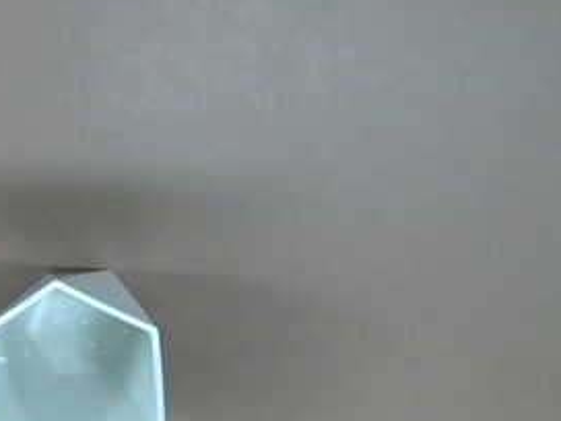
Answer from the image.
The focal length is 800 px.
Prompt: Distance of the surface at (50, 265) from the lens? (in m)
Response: around 0.399 metres

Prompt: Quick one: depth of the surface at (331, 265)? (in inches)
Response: around 16.6 inches

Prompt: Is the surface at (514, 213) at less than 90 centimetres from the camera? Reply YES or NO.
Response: YES

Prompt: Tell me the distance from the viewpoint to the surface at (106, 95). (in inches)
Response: around 15.6 inches

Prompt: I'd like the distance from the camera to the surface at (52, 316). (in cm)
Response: around 40.0 centimetres

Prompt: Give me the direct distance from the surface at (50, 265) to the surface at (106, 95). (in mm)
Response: around 91 millimetres

